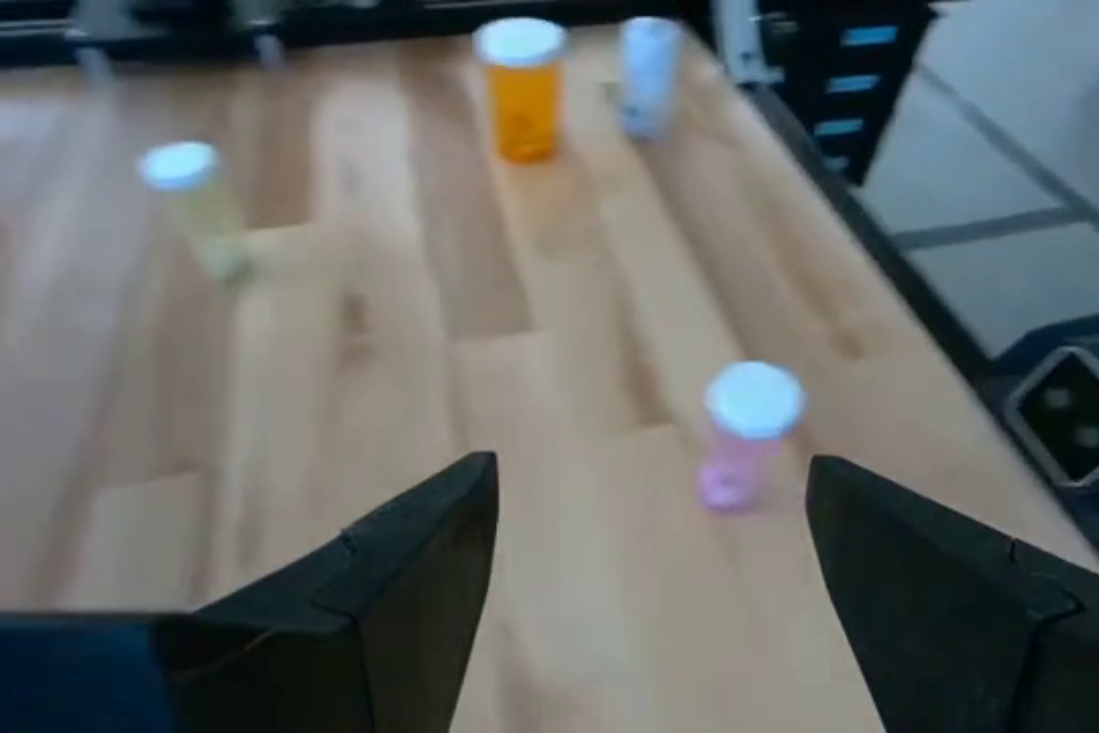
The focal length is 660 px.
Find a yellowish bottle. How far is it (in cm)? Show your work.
Position in the image: (180, 165)
Edge pixels: (170, 145), (236, 278)
Span in the image = sqrt((236 - 170)^2 + (278 - 145)^2) = 148 px
Actual span ≈ 6.4 cm
Depth = focal length * actual span / span in the image = 660 * 6.4 / 148 = 28.5 cm
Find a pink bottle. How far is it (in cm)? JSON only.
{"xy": [754, 389], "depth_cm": 21.0}
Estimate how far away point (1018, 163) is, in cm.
184.9
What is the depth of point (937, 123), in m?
1.974
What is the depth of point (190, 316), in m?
0.297
